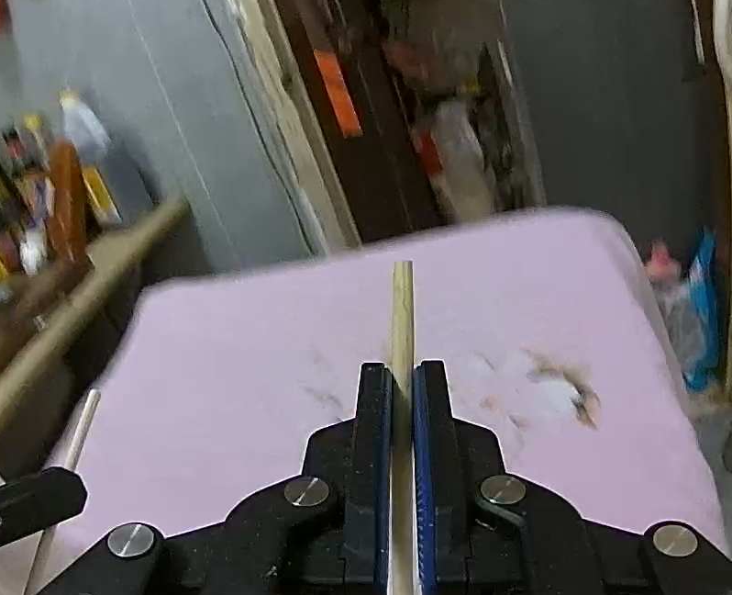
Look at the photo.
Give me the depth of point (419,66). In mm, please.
1783 millimetres
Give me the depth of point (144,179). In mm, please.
917 millimetres
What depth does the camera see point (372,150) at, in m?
1.553 metres
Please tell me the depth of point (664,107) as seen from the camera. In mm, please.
1033 millimetres
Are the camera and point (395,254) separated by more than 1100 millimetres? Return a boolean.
False
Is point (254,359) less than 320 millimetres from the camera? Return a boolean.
False
